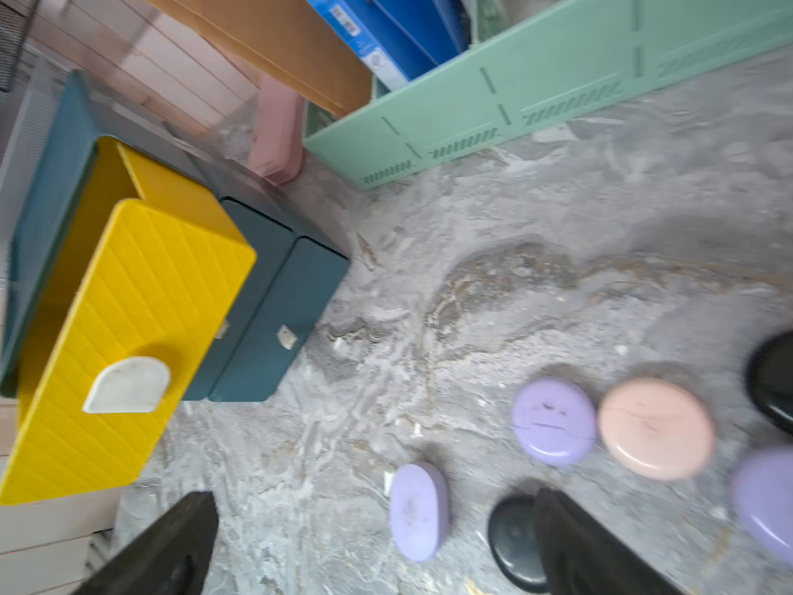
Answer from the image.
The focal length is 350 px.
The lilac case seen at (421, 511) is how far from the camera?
24.5 centimeters
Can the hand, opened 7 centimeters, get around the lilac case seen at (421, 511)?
yes
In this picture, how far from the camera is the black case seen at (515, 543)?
21.1 centimeters
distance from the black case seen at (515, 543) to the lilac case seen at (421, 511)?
6.2 centimeters
